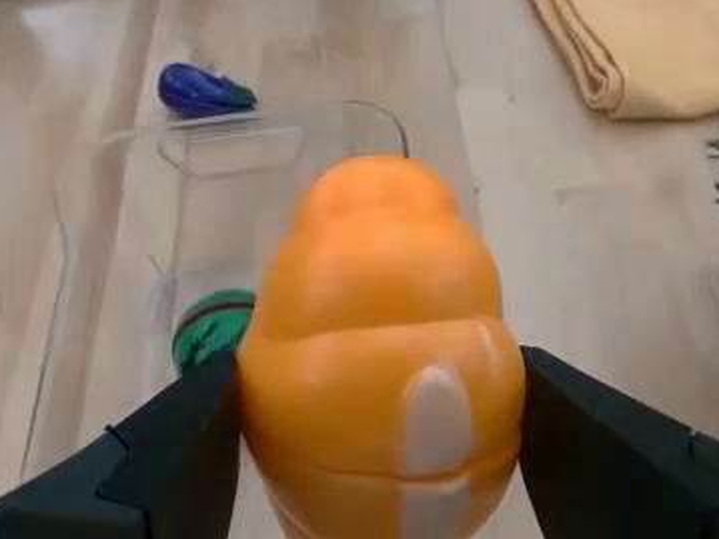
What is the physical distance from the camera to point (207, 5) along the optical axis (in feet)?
1.733

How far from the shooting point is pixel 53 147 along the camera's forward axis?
1.494 feet

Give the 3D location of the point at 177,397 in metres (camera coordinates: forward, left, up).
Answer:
(0.082, 0.024, -0.017)

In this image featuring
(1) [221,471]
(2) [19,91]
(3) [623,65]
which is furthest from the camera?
(2) [19,91]

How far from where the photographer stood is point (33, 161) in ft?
1.476

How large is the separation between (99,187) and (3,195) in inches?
2.80

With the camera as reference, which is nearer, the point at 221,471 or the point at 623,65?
the point at 221,471

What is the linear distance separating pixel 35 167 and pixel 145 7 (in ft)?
0.595

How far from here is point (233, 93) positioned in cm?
44.3

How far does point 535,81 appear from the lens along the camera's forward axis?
0.444 metres

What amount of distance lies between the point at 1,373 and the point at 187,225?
0.139 m

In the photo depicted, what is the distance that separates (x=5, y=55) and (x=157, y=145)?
0.635ft

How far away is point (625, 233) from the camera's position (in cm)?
37.4

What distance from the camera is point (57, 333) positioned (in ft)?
1.218

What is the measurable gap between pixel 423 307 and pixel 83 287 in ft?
1.160

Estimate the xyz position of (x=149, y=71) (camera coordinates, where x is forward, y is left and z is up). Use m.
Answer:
(0.490, 0.164, 0.154)

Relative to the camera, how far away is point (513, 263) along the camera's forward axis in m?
0.371

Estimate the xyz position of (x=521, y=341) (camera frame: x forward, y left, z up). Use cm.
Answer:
(34.5, -8.4, -3.7)

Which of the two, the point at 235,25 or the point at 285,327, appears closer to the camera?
the point at 285,327

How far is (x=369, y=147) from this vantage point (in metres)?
0.428

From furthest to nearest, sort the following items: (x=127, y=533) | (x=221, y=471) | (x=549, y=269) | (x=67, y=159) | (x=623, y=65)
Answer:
(x=67, y=159) → (x=623, y=65) → (x=549, y=269) → (x=221, y=471) → (x=127, y=533)
